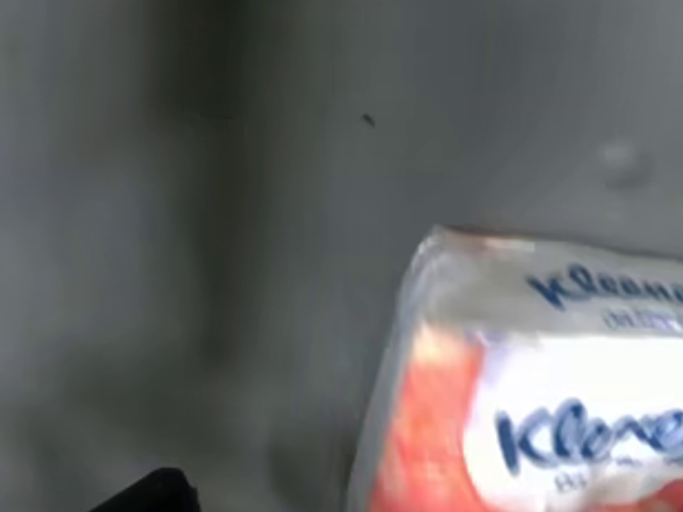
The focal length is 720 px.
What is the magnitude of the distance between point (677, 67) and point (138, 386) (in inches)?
3.38

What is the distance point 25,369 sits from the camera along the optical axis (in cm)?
11.3

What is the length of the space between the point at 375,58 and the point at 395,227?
0.84 inches

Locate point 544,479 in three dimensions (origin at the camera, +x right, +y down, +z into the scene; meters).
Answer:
(0.022, 0.024, 0.075)

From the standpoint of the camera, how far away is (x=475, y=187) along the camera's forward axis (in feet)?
0.290

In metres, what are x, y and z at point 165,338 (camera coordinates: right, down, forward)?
(-0.024, 0.012, 0.107)

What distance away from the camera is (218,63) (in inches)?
3.43

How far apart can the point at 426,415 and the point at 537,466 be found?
1.3 cm

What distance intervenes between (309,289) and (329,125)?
2.3 cm

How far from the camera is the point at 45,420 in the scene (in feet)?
0.384

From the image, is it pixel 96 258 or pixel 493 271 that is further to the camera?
pixel 96 258

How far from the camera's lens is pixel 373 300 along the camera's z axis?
0.098 meters

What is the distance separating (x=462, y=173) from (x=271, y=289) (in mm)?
31

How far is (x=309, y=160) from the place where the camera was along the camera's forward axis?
91 mm

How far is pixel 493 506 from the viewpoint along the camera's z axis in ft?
0.252

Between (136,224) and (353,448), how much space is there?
45 mm

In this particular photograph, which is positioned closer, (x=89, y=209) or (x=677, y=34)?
(x=677, y=34)

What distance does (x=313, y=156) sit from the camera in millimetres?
90

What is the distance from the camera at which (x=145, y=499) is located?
88 mm

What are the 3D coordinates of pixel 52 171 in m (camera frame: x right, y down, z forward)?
(-0.036, -0.011, 0.097)
